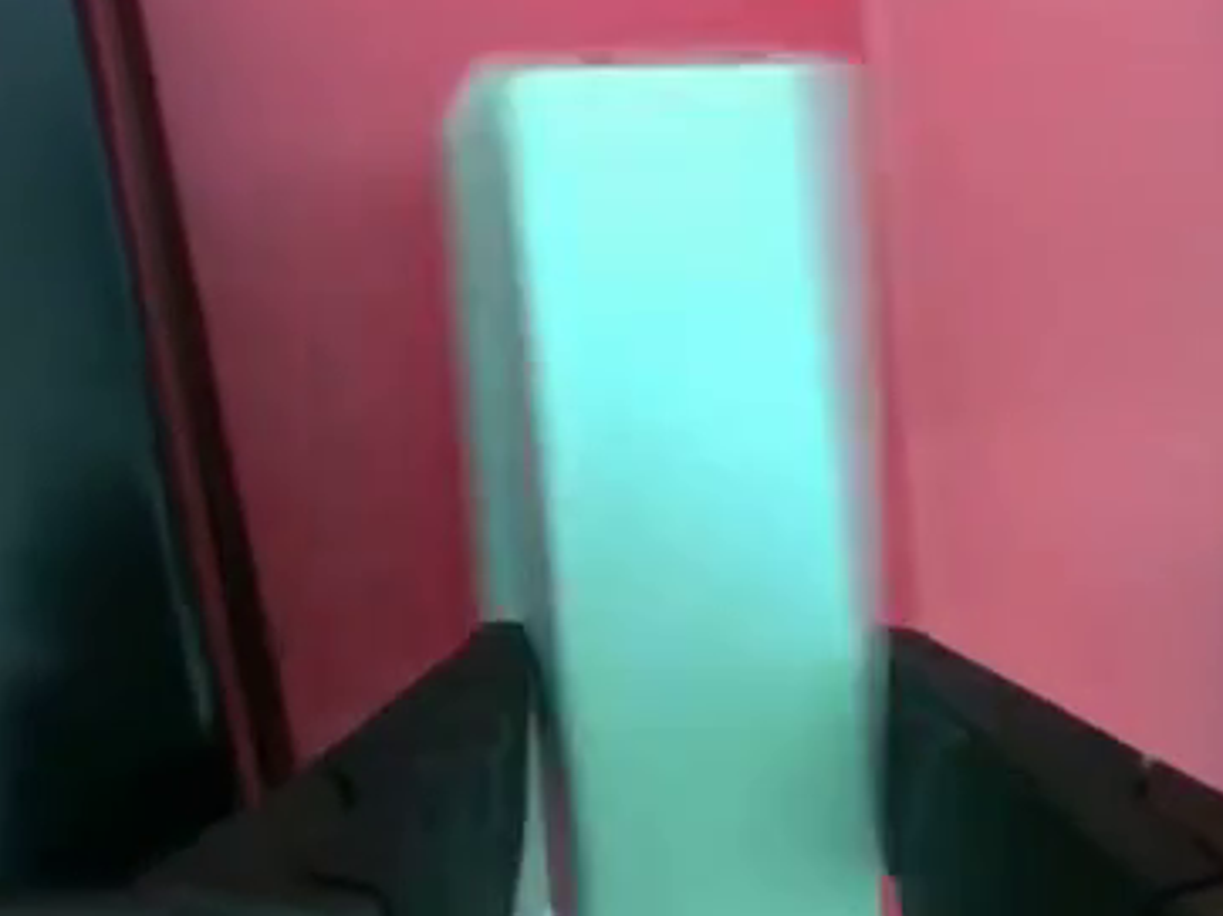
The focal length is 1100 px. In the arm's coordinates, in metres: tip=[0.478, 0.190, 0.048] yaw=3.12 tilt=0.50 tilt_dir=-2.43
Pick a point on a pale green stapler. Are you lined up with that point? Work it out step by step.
Pale green stapler: pixel (660, 491)
Going straight down, the gripper lands at: (687, 658)
Offset right in the picture ≈ -0.008 m
Offset up in the picture ≈ 0.018 m
Picture right, in the arm's axes = (cos(yaw), sin(yaw)) = (cos(3.12), sin(3.12)) = (-1.000, 0.022)
Picture up, in the arm's axes = (-sin(yaw), cos(yaw)) = (-0.022, -1.000)
Move = offset right × picture right + offset up × picture up = -0.008 × (-1.000, 0.022) + 0.018 × (-0.022, -1.000) = (0.008, -0.018) m
Goal = tip + move = (0.478, 0.190) + (0.008, -0.018) = (0.486, 0.172) m
Length of the move = √(0.008² + (-0.018)²) = 0.01970 m
Lined up (within 0.02 m)? 0.01970 < 0.02, so yes
